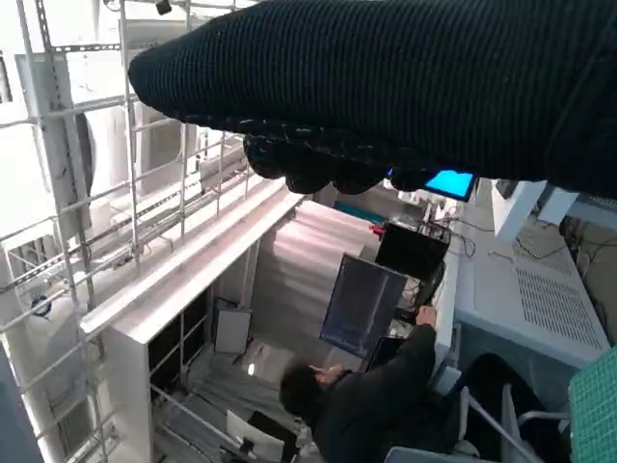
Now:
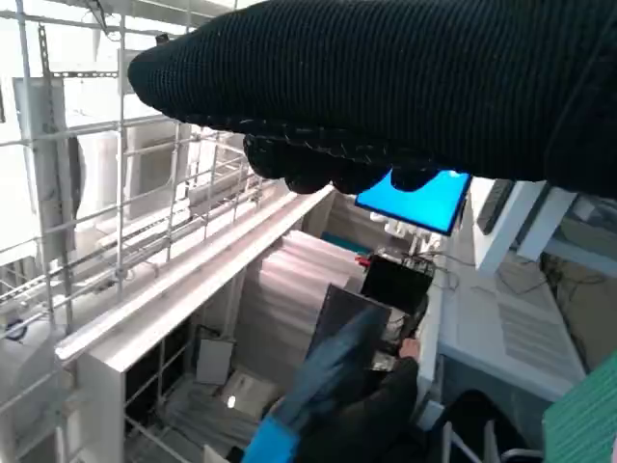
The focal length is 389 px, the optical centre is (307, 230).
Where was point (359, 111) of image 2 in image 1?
on the gripper
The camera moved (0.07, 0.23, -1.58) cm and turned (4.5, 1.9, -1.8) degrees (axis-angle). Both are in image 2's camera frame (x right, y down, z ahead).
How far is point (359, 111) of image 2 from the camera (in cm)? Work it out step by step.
Match in image 1: it moves with the camera, so can't triangulate
Depth ≈ 6.3 cm
